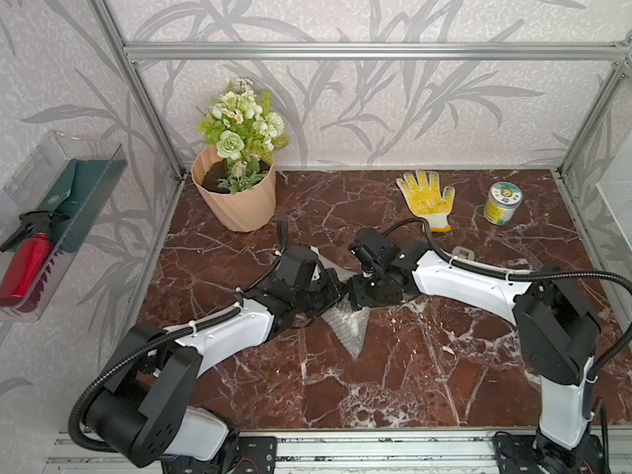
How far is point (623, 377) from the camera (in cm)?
85.1
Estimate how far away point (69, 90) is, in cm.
81.5
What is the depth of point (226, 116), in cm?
88.9
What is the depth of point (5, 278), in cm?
58.1
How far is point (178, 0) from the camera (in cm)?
88.7
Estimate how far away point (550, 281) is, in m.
0.512
